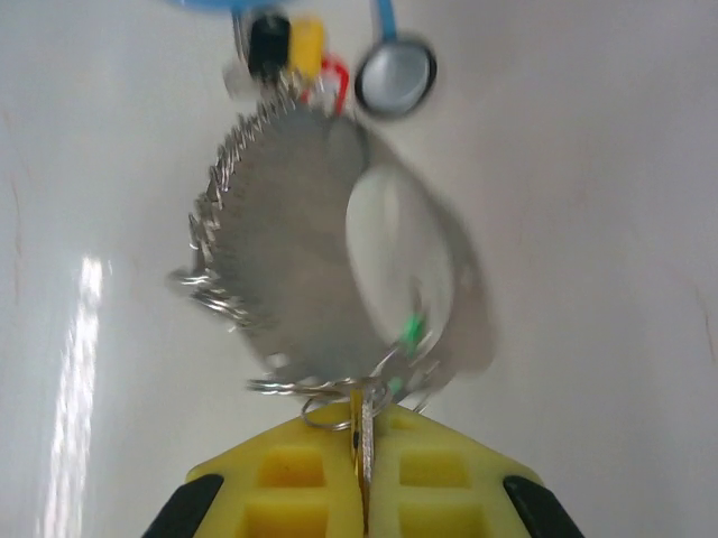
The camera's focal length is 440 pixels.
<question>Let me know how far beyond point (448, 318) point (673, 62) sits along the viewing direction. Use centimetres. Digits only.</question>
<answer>6.5</answer>
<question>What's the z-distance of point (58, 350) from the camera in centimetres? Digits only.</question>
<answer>19.0</answer>
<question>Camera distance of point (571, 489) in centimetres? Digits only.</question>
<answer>21.6</answer>
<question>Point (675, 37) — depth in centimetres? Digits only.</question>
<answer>29.4</answer>
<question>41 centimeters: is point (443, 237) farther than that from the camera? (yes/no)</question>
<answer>no</answer>
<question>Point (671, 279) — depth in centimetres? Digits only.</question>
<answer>25.2</answer>
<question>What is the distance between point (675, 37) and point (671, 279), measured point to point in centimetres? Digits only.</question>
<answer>17.0</answer>
